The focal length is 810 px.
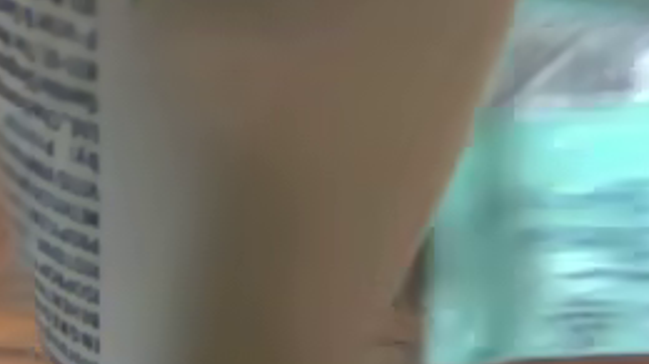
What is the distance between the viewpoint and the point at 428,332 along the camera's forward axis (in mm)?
180

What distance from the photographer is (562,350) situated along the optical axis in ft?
0.58

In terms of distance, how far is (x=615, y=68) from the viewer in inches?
6.30

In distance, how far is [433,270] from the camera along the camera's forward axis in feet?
0.57

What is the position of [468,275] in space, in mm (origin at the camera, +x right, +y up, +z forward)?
(27, -18, 171)

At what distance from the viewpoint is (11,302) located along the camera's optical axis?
185mm

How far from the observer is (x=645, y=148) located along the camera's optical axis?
0.534 ft

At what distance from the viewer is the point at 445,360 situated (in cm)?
18.1

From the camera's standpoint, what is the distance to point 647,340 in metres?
0.18

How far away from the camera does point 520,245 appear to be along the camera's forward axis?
168mm
